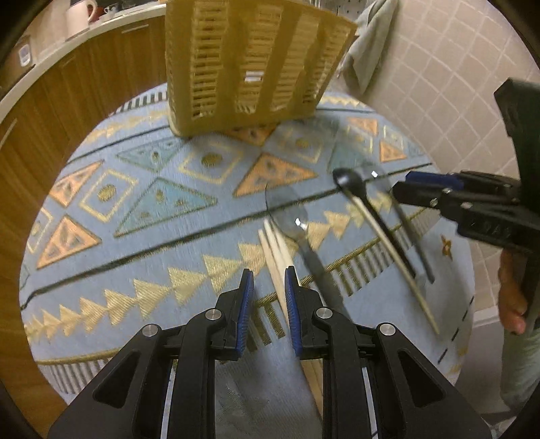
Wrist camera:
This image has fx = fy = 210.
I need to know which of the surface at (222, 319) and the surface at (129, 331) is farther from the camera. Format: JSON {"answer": "surface at (129, 331)"}
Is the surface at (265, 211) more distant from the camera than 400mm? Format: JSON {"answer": false}
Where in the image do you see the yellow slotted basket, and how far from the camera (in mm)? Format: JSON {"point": [249, 60], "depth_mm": 137}
